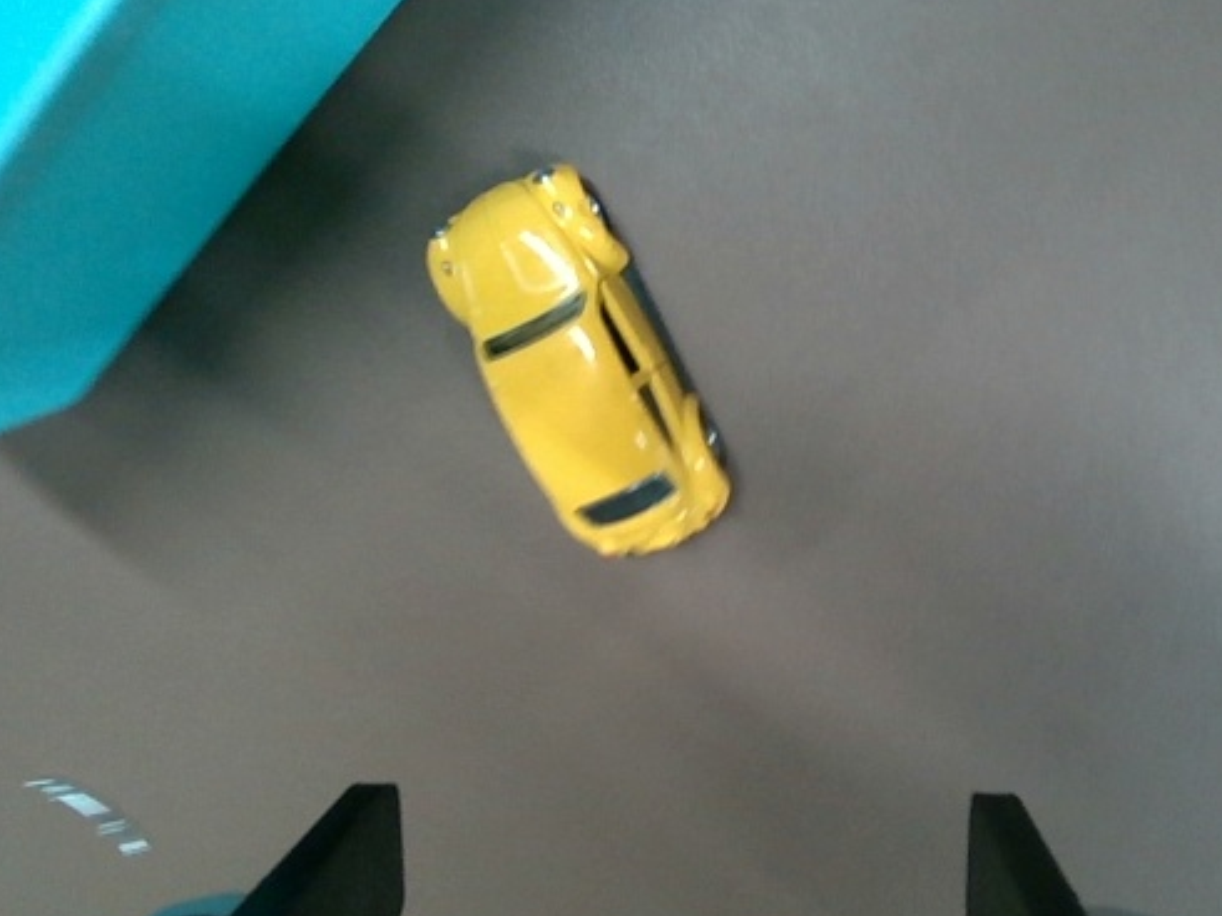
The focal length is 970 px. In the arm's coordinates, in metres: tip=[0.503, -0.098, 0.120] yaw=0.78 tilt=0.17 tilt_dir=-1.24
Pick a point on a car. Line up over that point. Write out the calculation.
Car: pixel (583, 367)
Spot straight below the gripper: (743, 588)
Offset right in the picture ≈ -0.036 m
Offset up in the picture ≈ 0.071 m
Picture right, in the arm's axes = (cos(yaw), sin(yaw)) = (cos(0.78), sin(0.78)) = (0.711, 0.703)
Picture up, in the arm's axes = (-sin(yaw), cos(yaw)) = (-0.703, 0.711)
Move = offset right * picture right + offset up * picture up = -0.036 * (0.711, 0.703) + 0.071 * (-0.703, 0.711) = (-0.076, 0.025) m
New position = tip + move = (0.503, -0.098) + (-0.076, 0.025) = (0.427, -0.073) m
Length of the move = sqrt((-0.076)^2 + 0.025^2) = 0.080 m
Lined up before moving (within 0.02 m)? 0.080 >= 0.02, so no
